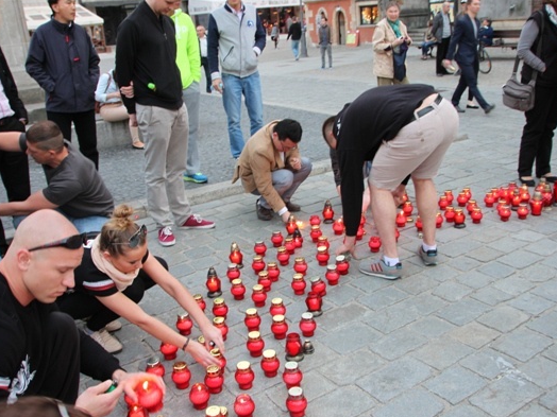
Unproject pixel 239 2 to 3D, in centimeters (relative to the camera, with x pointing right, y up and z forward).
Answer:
(-49, 261, 708)

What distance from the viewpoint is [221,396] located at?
3.09 metres

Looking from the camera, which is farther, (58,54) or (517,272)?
(58,54)

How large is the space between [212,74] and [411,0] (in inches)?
1029

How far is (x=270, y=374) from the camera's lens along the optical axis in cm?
319

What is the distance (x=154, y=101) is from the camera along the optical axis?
5.14 m

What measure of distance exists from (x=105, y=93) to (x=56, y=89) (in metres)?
3.55

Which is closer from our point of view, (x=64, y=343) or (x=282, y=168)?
(x=64, y=343)

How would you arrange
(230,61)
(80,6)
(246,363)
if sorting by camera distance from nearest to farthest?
(246,363)
(230,61)
(80,6)

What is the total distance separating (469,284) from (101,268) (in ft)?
8.48

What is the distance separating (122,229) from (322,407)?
56.0 inches

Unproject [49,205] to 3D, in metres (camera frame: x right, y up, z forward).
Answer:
(-1.66, 0.02, 4.10)

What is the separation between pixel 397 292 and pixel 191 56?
3.99 meters

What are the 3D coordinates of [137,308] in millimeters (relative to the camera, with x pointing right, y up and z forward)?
(-793, -564, 3167)

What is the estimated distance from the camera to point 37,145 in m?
3.91

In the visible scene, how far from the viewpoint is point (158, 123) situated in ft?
17.0

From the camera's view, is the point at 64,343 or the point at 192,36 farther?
the point at 192,36

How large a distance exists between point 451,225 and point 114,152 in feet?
19.5

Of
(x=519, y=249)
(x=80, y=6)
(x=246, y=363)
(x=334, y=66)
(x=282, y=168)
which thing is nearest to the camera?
(x=246, y=363)

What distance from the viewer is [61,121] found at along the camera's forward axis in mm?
5967

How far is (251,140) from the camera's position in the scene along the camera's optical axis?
5.65m

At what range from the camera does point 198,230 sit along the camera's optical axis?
18.6 feet

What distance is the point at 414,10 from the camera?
3022cm
